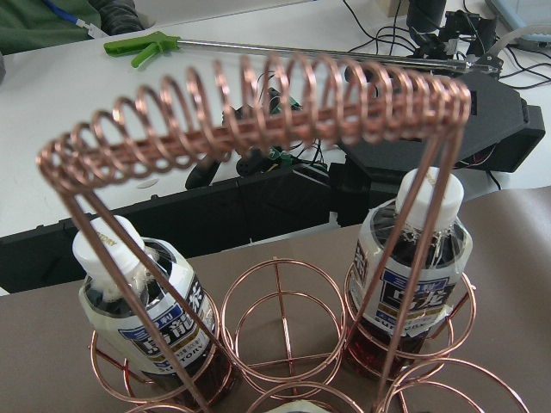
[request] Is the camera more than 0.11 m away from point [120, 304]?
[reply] Yes
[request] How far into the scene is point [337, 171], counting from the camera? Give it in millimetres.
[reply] 509 mm
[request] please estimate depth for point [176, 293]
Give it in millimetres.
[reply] 163 mm
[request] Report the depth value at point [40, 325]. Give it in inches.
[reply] 16.0 in
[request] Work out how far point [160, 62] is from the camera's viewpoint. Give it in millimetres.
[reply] 845 mm
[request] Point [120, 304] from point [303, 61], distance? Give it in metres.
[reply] 0.166 m
